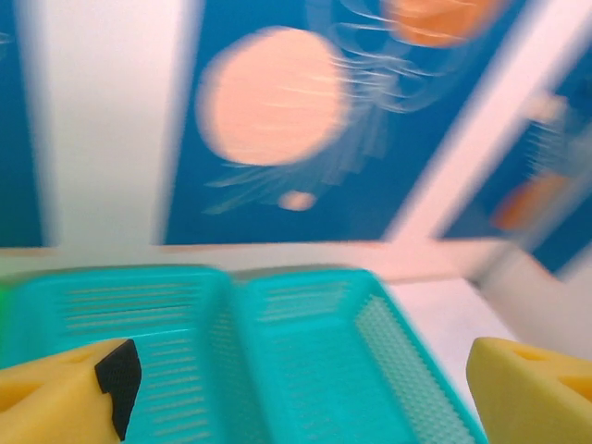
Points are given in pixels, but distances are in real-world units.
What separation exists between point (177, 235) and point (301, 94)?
25.3cm

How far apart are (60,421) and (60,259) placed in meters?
0.47

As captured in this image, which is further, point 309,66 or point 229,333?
point 229,333

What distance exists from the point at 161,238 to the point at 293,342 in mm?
275

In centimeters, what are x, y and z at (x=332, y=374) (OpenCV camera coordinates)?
(5.8, 24.5, 58.1)

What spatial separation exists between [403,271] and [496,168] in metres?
0.28

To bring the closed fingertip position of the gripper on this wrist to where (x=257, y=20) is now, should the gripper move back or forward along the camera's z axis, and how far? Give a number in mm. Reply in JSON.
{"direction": "forward", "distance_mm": 261}

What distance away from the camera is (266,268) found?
0.63 metres

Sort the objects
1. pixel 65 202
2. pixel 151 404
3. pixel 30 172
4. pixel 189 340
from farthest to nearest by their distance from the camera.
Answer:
pixel 189 340
pixel 151 404
pixel 65 202
pixel 30 172

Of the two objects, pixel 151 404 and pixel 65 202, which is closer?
pixel 65 202

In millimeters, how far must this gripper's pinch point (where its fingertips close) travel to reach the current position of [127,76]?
350

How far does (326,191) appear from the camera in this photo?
0.55 m

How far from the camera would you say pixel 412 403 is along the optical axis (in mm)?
546

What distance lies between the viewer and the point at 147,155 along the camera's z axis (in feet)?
1.35

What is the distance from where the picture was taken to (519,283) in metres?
0.88

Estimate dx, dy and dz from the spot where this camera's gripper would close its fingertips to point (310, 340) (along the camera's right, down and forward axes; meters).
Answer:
(0.022, 0.168, 0.524)

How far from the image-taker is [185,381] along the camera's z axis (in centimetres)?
49.6

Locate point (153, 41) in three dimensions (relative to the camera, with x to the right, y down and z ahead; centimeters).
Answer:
(-13.3, -16.8, 33.5)

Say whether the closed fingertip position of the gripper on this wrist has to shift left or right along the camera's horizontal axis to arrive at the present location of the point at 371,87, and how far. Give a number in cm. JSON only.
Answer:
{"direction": "right", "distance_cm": 9.2}

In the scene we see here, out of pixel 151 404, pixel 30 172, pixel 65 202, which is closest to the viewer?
pixel 30 172

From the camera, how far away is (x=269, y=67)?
39.1cm

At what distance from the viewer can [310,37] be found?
384mm

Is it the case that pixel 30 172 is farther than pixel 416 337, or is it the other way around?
pixel 416 337

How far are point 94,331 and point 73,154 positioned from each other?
0.817ft

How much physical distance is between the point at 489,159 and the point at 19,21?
0.67 meters

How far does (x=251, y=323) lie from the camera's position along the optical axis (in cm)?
48.3

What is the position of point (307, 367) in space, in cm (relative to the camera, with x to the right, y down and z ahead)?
(1.7, 23.2, 57.6)
